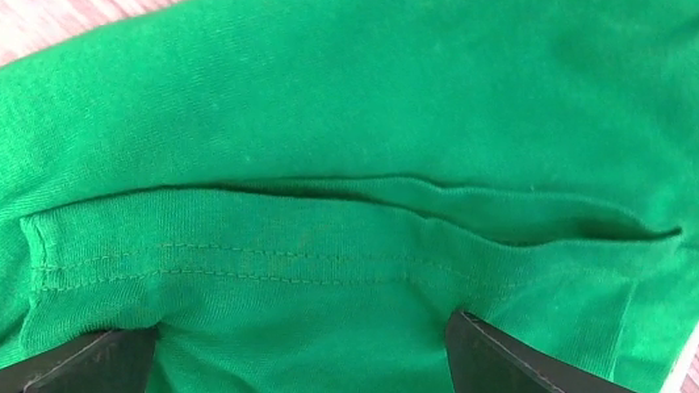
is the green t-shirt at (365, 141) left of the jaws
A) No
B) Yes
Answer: A
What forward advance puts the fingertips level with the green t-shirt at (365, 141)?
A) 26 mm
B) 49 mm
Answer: A
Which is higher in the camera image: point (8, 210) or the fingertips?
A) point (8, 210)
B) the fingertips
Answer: A
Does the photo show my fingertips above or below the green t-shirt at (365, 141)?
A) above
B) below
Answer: B
